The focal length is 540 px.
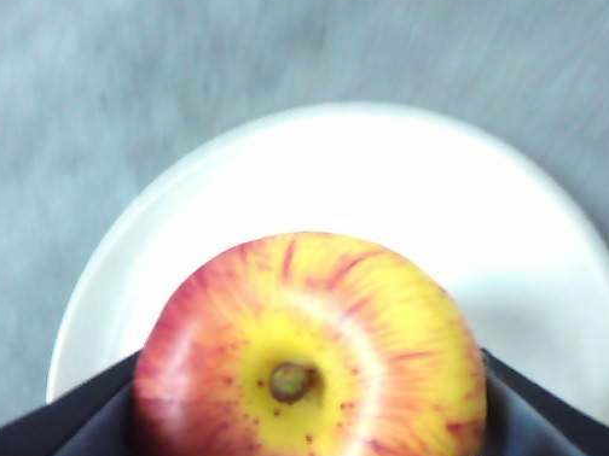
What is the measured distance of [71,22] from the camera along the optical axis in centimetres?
33.0

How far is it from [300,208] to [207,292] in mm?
139

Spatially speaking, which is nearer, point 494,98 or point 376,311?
point 376,311

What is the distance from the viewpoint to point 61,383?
225 millimetres

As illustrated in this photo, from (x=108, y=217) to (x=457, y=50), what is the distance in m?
0.18

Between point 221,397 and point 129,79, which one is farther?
point 129,79

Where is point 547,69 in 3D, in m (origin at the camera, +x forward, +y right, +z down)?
(0.231, 0.103, -0.067)

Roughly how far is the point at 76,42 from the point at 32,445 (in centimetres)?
29.5

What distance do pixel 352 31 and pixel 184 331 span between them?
21.2 centimetres

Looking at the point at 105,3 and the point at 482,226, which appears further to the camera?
the point at 105,3

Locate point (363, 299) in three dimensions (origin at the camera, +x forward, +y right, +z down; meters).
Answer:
(0.093, 0.010, 0.012)

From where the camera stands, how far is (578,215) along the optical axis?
7.94 inches

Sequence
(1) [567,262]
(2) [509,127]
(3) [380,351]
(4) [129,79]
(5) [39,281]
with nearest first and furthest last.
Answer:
(3) [380,351] < (1) [567,262] < (2) [509,127] < (5) [39,281] < (4) [129,79]

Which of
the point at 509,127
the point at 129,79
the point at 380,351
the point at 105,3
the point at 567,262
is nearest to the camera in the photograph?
the point at 380,351

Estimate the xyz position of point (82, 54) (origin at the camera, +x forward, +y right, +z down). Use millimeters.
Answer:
(316, -124, -97)

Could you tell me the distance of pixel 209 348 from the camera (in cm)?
9.3

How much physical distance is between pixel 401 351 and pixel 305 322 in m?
0.02

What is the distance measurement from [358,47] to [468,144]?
8.2 cm

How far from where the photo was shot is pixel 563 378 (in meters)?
0.18

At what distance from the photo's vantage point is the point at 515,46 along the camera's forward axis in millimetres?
240

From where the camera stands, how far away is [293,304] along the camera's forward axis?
94 millimetres

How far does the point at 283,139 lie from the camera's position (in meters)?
0.24

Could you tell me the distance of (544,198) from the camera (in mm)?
203
